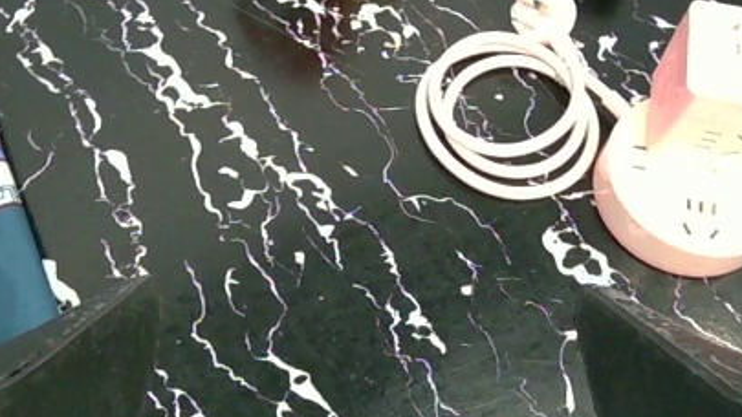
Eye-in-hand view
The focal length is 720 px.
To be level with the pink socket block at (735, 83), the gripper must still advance 17.6 cm.
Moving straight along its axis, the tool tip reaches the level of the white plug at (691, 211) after 15.3 cm.
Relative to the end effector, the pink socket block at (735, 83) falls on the right.
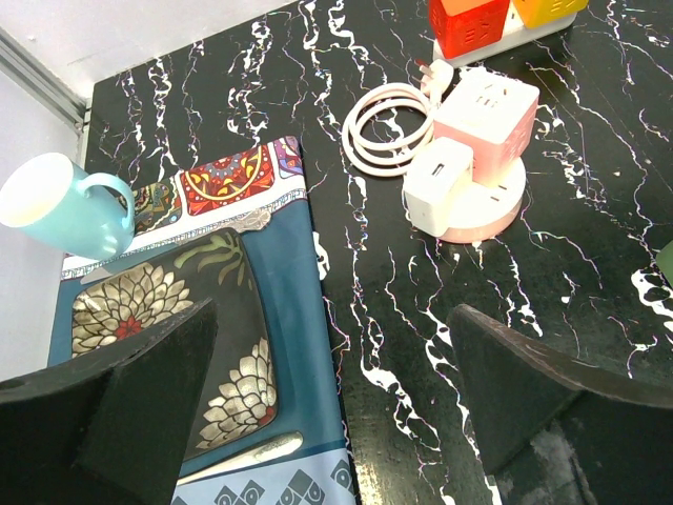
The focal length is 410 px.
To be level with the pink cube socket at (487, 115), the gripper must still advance 19.5 cm.
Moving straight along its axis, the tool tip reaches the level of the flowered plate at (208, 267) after 16.9 cm.
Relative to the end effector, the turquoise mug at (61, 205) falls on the left.
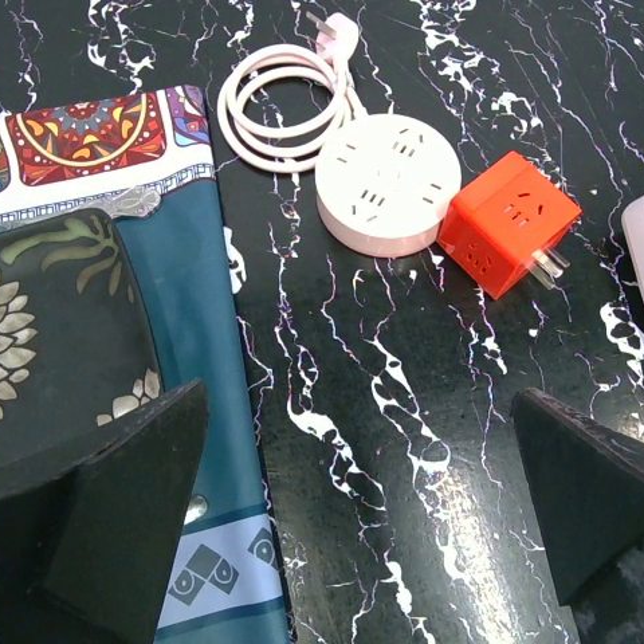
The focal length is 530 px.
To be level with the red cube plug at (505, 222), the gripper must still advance 16.9 cm.
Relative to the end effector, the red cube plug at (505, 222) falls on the right.
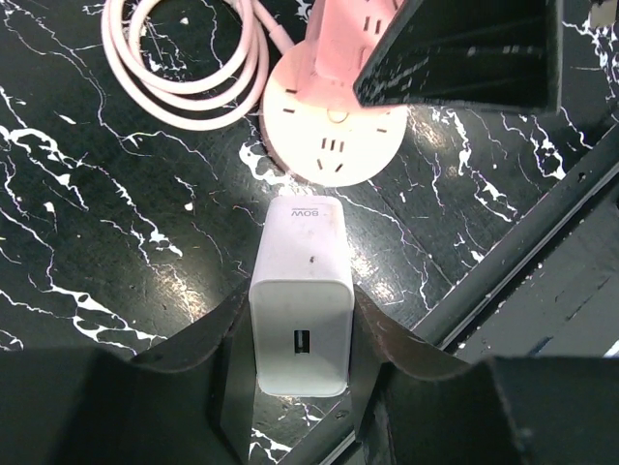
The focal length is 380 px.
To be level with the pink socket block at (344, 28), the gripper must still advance 12.2 cm.
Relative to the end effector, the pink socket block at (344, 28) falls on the right.
